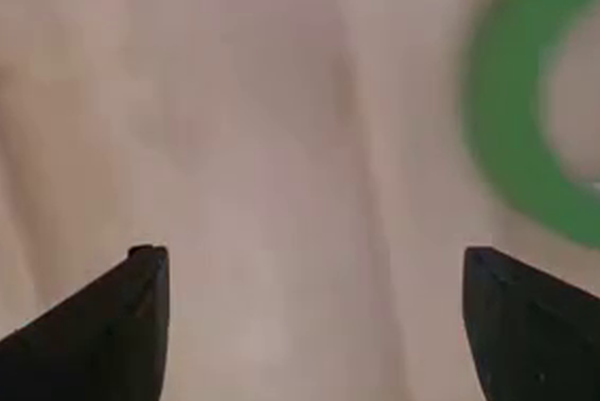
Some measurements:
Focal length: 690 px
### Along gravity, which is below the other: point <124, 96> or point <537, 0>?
Point <124, 96>

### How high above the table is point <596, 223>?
0.9 inches

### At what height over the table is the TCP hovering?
6.2 inches

